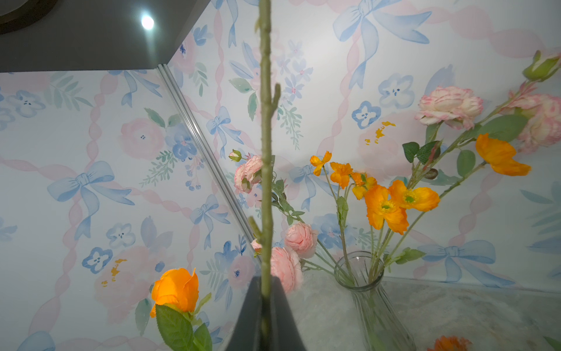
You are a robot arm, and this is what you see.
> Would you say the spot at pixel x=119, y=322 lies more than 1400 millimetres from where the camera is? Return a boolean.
False
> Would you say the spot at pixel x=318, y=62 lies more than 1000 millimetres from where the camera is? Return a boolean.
False
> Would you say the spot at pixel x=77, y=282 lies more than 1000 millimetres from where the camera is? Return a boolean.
False
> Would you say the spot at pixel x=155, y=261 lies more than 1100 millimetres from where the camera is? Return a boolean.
False
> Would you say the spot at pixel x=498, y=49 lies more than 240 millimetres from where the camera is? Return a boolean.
True
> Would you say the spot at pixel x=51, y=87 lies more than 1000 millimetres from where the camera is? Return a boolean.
False
